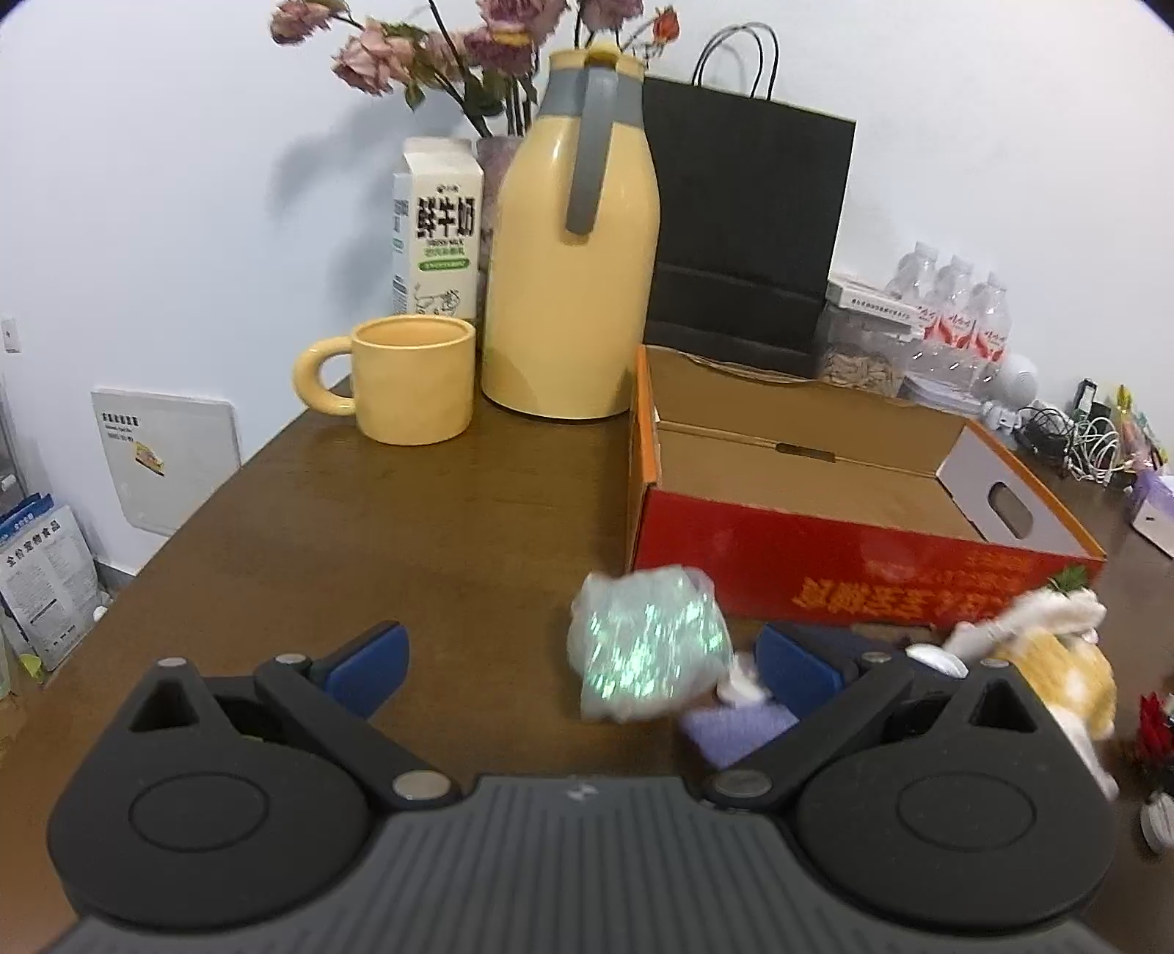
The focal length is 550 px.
The yellow jug at (577, 200) is staying where it is; to get the shimmering plastic bag at (646, 637) there, must it go farther from the camera or closer to it?
Farther.
which way does the milk carton at (438, 177) need to move to get to the box at (955, 521)? left or right?
Right.
With an aperture of 110 mm, is the gripper too narrow for the shimmering plastic bag at (646, 637)? True or false?
False.
In terms of distance from the camera, is the shimmering plastic bag at (646, 637) closer or farther than the box at (955, 521)?
Closer.
Would carrying the milk carton at (438, 177) to the shimmering plastic bag at (646, 637) move it farther from the camera or closer to the camera?
Closer.
Moving the milk carton at (438, 177) horizontally to reach the shimmering plastic bag at (646, 637): right or left?
Right.
